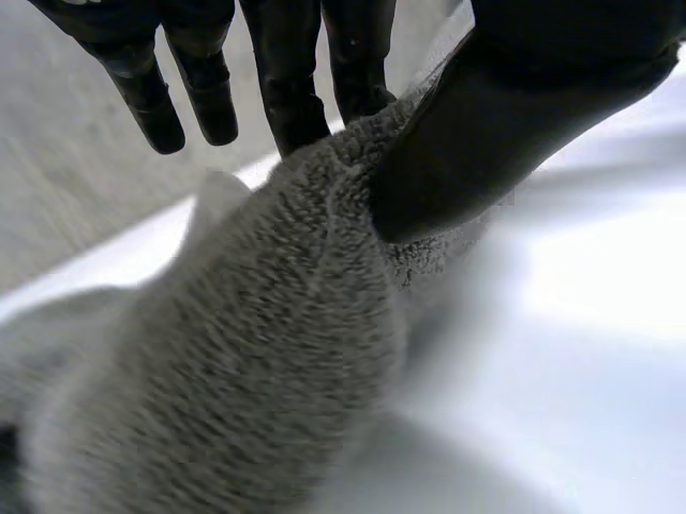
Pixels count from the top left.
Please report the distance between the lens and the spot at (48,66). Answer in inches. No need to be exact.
22in.
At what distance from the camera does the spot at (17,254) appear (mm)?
561mm.
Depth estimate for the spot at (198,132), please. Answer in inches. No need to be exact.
28in.
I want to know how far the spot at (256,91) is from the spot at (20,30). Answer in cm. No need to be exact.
36cm.
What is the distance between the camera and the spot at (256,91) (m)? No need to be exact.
0.80m.
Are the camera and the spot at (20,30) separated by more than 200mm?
Yep.
